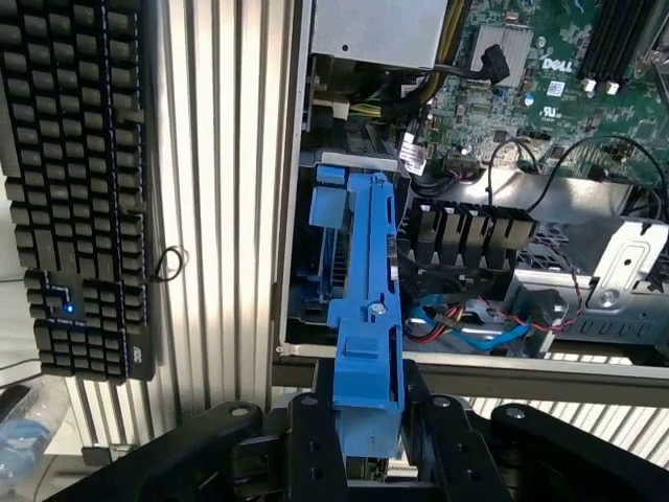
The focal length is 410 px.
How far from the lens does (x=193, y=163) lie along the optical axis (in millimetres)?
402

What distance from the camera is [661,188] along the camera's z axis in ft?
1.326

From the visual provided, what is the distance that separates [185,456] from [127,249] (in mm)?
364

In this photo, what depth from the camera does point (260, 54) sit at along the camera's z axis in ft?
1.171

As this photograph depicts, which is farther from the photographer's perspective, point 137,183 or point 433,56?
point 137,183

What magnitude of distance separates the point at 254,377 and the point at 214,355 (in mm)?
59

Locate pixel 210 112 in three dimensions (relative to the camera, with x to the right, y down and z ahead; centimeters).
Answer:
(-11.4, -13.3, 37.9)

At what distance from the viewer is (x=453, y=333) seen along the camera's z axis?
1.037 ft

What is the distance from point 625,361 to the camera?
0.401 m

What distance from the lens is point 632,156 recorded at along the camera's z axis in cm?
38.7

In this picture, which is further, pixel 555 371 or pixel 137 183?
pixel 137 183

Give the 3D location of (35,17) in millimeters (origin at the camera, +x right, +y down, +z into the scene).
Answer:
(-228, -182, 311)

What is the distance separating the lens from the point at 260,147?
395mm

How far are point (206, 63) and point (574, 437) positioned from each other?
0.378m

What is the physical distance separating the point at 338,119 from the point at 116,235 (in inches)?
9.88

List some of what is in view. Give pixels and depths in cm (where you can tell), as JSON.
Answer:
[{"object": "black keyboard", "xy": [72, 189], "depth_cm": 37.8}, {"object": "disk", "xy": [366, 303]}]

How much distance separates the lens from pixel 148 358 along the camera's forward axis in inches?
19.44

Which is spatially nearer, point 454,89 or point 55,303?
point 454,89
